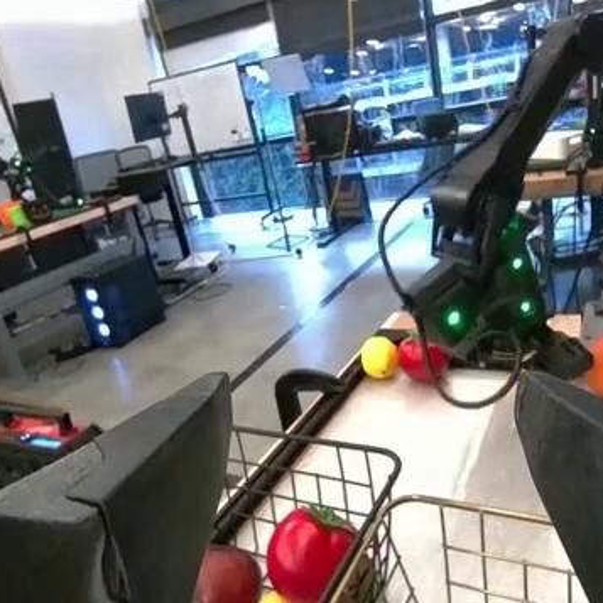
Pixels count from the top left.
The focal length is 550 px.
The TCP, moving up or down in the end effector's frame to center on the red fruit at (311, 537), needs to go 23 cm down.
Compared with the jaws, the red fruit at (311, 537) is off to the left.
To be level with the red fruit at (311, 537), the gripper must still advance 21 cm.
